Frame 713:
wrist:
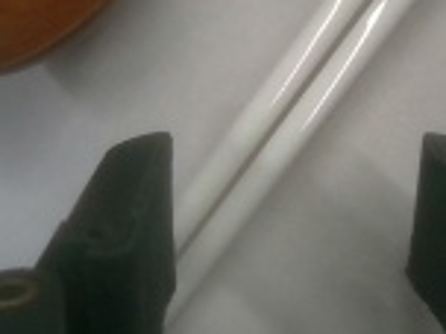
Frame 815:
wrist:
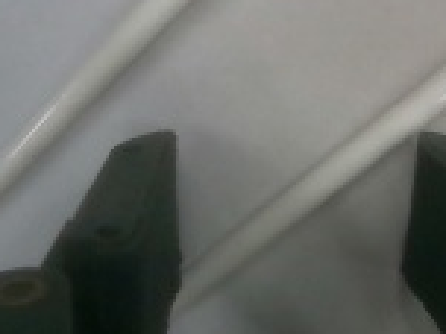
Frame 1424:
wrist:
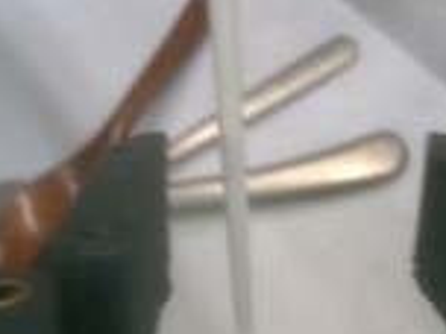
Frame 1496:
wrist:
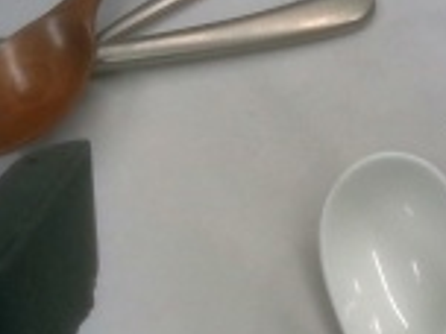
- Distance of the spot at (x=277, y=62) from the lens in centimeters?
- 23.1 cm.
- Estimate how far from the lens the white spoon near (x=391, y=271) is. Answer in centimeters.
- 19.4 cm.
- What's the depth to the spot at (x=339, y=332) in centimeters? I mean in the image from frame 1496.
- 19.2 cm.
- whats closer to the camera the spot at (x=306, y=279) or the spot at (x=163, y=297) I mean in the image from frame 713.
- The spot at (x=163, y=297).
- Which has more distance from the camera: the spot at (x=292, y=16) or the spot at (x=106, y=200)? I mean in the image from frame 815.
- The spot at (x=292, y=16).
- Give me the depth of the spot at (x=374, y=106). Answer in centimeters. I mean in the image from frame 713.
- 12.4 cm.
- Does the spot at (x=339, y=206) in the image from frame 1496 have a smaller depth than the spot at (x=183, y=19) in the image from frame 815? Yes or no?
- No.
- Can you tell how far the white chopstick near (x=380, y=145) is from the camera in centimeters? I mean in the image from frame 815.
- 10.6 cm.
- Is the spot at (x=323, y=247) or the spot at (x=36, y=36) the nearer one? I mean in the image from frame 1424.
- The spot at (x=323, y=247).
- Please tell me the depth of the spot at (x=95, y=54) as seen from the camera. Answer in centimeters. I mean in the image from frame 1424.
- 26.6 cm.
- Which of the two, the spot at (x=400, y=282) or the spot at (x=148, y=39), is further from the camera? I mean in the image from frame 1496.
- The spot at (x=148, y=39).
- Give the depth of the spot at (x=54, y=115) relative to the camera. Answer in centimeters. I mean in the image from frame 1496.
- 20.8 cm.
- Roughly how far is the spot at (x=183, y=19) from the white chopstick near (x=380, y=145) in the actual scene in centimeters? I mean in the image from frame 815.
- 3.9 cm.
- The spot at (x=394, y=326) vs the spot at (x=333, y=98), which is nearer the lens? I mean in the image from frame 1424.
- The spot at (x=394, y=326).
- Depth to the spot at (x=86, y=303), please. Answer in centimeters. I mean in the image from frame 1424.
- 7.1 cm.
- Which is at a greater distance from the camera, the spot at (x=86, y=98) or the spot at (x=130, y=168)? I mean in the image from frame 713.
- The spot at (x=86, y=98).
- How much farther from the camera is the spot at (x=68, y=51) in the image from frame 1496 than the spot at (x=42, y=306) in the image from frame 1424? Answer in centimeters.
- 15.4 cm.
